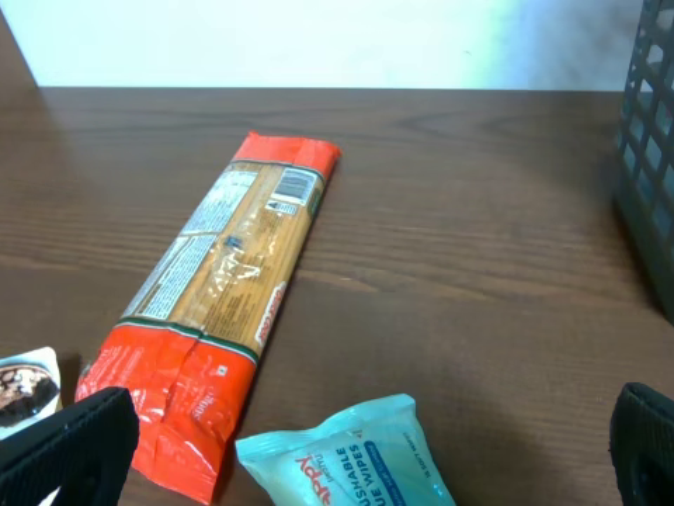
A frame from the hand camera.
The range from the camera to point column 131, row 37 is 23.2in.
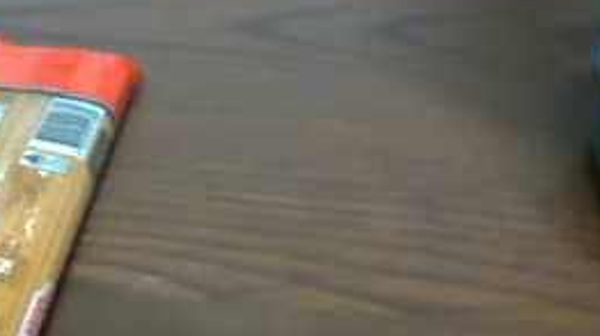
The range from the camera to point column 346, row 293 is 12.1in.
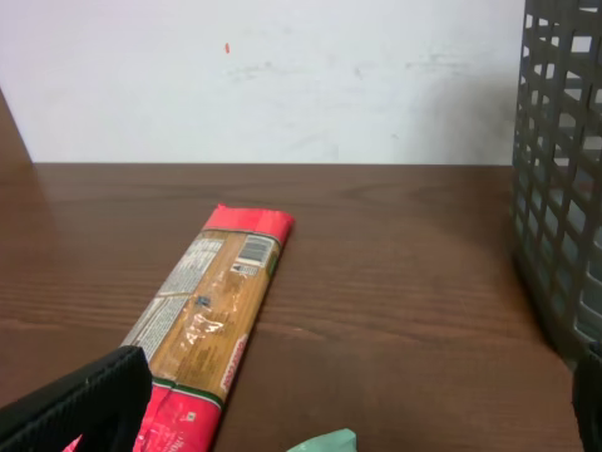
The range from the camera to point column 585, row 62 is 8.1in.
